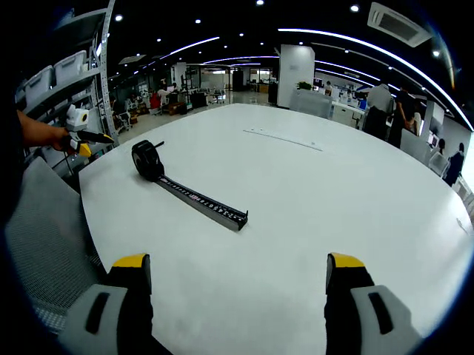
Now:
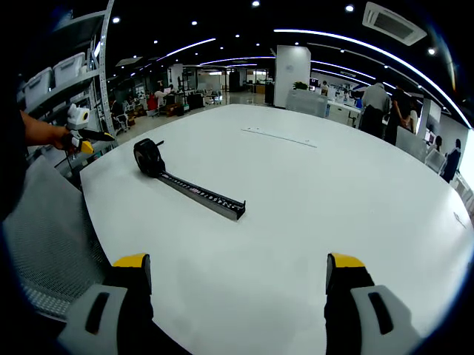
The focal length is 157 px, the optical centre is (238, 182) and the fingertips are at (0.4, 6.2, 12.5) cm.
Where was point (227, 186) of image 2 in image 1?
[229, 193]
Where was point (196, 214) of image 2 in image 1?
[196, 223]
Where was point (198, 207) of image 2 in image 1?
[198, 215]
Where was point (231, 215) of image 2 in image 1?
[232, 226]
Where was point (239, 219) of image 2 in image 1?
[240, 230]
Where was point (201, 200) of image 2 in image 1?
[201, 208]
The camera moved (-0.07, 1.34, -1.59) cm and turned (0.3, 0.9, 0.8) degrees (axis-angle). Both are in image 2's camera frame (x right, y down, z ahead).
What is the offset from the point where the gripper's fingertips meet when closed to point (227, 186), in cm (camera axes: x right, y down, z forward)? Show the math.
Same point in image 1: (229, 193)
Lens distortion: small
With the camera's turn undone = (229, 193) rotated by (-0.3, -0.9, -0.8) degrees = (227, 194)
Disparity in y = 194 - 186 = 8 px, too small to triangulate
Estimated depth ≈ 30.8 cm
Right of the camera = (x - centre x) * depth / focal length = (227 - 238) * 30.8 / 157 = -2.2 cm
Down from the camera = (y - centre y) * depth / focal length = (186 - 182) * 30.8 / 157 = 0.8 cm
From the fingertips = (right, down, depth) - fingertips = (-2.2, 0.8, 30.8) - (0.4, 6.2, 12.5) = (-2.6, -5.4, 18.3) cm
If I closed now, would that point be between the fingertips? no
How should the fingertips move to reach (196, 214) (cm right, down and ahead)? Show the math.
Same point in image 1: (196, 223)
Lens distortion: small
With the camera's turn undone = (196, 223) rotated by (-0.3, -0.9, -0.8) degrees = (194, 225)
Disparity in y = 225 - 214 = 11 px
Pixels from centre = 225 - 182 = 43 px
Depth = (focal length * move down - pixels from centre * move ahead) / disparity = (157 * 1.34 - 43 * (-1.59)) / 11 = (210.38 - (-68.37)) / 11 = 278.75 / 11 = 25.3 cm
Right of the camera ≈ -7.0 cm
Down from the camera ≈ 5.5 cm
From the fingertips = (right, down, depth) - fingertips = (-7.0, 5.5, 25.3) - (0.4, 6.2, 12.5) = (-7.4, -0.7, 12.8) cm
If I closed now, would that point be between the fingertips? no
